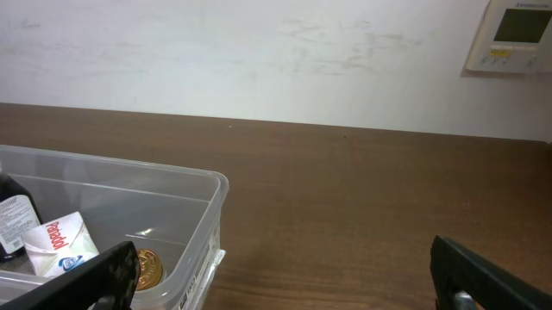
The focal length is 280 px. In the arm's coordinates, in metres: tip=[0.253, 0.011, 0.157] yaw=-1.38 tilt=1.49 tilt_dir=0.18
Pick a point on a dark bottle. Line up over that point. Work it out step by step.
Dark bottle: at (20, 218)
Going straight down, the gripper lands: below the picture
Gap right in the picture: about -0.245 m
Gap up in the picture: about 0.140 m
Picture right, in the arm's axes = (cos(yaw), sin(yaw)) = (cos(-1.38), sin(-1.38)) = (0.190, -0.982)
Picture up, in the arm's axes = (-sin(yaw), cos(yaw)) = (0.982, 0.190)
Move = gap right * picture right + gap up * picture up = -0.245 * (0.190, -0.982) + 0.140 * (0.982, 0.190) = (0.091, 0.267) m
Goal = tip + move = (0.253, 0.011) + (0.091, 0.267) = (0.344, 0.278) m
Length of the move = sqrt(0.091^2 + 0.267^2) = 0.282 m
Already lined up (within 0.02 m)? 0.282 >= 0.02, so no
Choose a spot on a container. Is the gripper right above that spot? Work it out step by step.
Container: at (148, 203)
Going straight down, the gripper lands: below the picture
Gap right in the picture: about -0.122 m
Gap up in the picture: about 0.157 m
Picture right, in the arm's axes = (cos(yaw), sin(yaw)) = (cos(-1.38), sin(-1.38)) = (0.190, -0.982)
Picture up, in the arm's axes = (-sin(yaw), cos(yaw)) = (0.982, 0.190)
Move = gap right * picture right + gap up * picture up = -0.122 * (0.190, -0.982) + 0.157 * (0.982, 0.190) = (0.131, 0.150) m
Goal = tip + move = (0.253, 0.011) + (0.131, 0.150) = (0.384, 0.161) m
Length of the move = sqrt(0.131^2 + 0.150^2) = 0.199 m
Lined up (within 0.02 m)? 0.199 >= 0.02, so no
